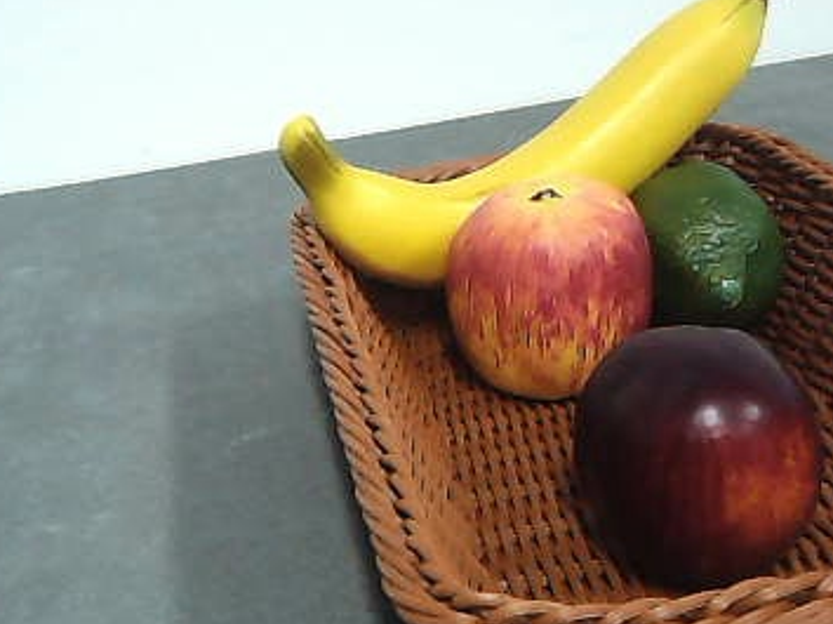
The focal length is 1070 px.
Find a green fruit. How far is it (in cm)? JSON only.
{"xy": [716, 236], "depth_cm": 36.8}
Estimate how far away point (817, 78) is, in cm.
67.9
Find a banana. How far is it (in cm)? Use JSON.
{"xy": [391, 224], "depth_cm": 39.2}
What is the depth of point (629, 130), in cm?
40.1
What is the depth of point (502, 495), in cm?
33.7
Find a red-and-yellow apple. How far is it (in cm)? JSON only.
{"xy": [547, 262], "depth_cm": 34.3}
